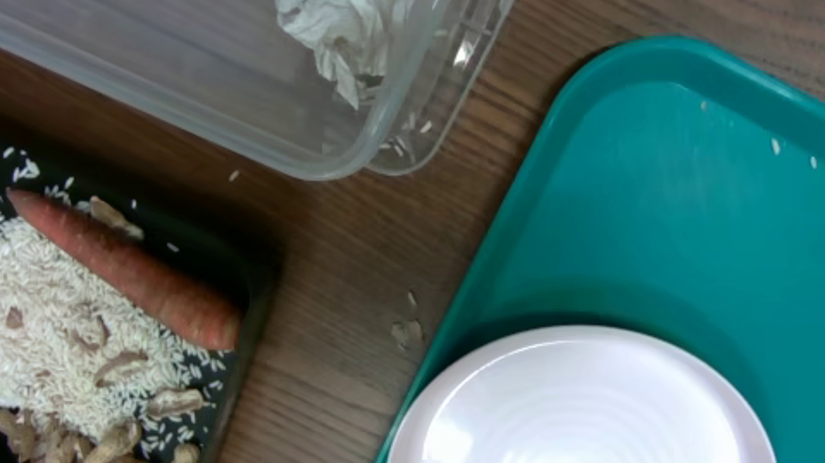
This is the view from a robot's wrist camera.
Compared with panning right, does panning the camera left carry more or less chance of the carrot blocking the middle of the view?

more

Was the camera aimed too far left to have the carrot centred?

no

